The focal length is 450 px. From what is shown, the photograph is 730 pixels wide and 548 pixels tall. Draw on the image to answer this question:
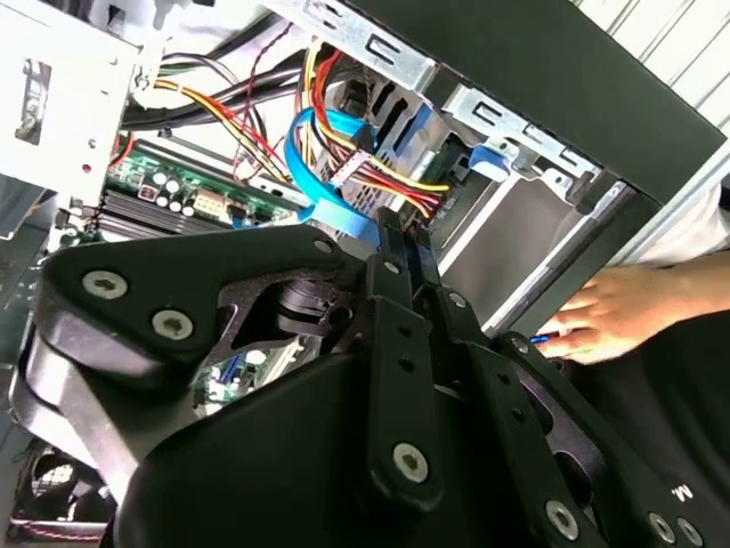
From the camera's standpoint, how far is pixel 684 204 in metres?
0.450

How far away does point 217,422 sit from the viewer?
65 millimetres

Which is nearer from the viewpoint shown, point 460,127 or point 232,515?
point 232,515

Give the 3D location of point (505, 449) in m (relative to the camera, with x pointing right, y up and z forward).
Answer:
(0.024, -0.030, 0.076)

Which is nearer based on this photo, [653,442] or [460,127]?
[460,127]

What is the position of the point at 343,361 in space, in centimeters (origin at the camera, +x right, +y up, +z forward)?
(-0.4, -1.8, 8.9)

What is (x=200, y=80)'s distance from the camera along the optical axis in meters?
0.289

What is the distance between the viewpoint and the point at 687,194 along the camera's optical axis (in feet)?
1.446

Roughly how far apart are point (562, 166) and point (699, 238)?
66.2 cm

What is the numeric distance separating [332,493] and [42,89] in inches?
6.07

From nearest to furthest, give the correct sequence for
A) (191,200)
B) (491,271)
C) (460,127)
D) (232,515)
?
(232,515)
(460,127)
(491,271)
(191,200)

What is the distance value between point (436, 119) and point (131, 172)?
0.717 feet

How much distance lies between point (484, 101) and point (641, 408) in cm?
61.5

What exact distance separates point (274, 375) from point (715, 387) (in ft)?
1.716

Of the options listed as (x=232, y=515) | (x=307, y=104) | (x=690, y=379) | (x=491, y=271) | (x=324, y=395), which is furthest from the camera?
(x=690, y=379)

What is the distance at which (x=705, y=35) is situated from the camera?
1.130 feet

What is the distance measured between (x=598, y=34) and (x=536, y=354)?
11.3 cm

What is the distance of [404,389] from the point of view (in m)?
0.078

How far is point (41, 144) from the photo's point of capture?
0.493ft

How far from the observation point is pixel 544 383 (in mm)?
110

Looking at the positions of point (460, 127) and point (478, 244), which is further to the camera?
point (478, 244)

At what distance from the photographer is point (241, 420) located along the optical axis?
67 mm

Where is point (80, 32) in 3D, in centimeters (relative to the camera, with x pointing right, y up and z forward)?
(-8.4, 7.1, 13.3)
